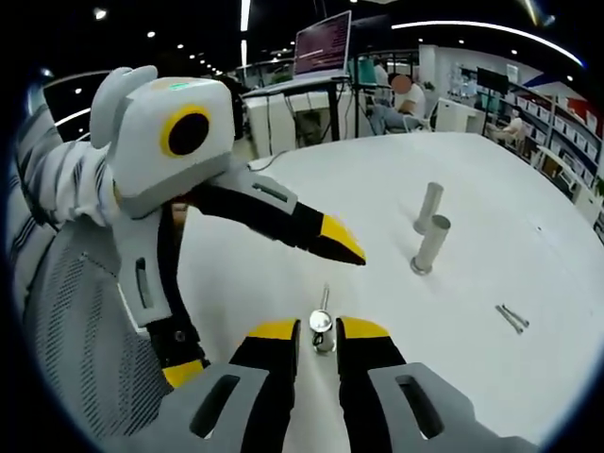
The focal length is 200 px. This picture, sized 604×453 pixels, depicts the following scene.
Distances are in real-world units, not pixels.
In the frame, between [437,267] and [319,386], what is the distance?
0.17 meters

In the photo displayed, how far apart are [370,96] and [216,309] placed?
268.0cm

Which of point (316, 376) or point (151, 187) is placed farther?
point (316, 376)

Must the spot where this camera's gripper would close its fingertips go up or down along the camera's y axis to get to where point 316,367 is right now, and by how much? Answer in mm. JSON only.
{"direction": "down", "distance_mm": 47}

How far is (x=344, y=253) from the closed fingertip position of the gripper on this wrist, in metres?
0.05

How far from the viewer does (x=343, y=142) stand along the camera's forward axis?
480 millimetres

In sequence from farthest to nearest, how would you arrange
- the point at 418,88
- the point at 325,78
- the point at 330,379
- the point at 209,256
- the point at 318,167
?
the point at 418,88
the point at 325,78
the point at 318,167
the point at 209,256
the point at 330,379

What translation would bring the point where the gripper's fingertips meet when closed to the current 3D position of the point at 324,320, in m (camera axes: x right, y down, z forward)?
(0.003, -0.011, -0.020)

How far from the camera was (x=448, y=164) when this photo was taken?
1.209ft

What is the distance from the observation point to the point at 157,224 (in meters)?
0.08

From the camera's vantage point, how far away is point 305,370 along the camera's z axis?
131 millimetres

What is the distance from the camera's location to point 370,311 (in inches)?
6.46

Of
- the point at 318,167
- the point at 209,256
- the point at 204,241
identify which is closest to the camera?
the point at 209,256

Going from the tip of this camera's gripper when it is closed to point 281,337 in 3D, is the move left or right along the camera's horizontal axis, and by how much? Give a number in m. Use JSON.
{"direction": "left", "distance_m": 0.018}

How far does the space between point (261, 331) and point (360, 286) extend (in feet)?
0.39

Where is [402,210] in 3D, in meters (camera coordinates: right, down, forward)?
(0.128, -0.028, 0.261)

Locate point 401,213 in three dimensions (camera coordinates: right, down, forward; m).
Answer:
(0.124, -0.024, 0.256)

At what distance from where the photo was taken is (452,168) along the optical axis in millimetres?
354

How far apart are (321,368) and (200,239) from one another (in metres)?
0.23

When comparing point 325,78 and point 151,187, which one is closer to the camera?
point 151,187

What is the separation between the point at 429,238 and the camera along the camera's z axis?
157mm

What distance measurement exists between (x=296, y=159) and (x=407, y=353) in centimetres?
40.0

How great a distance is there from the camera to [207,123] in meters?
0.07

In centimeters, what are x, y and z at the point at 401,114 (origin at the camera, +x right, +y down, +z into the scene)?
(89.6, -115.6, 160.5)

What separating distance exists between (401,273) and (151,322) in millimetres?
208

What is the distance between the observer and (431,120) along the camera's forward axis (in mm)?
2457
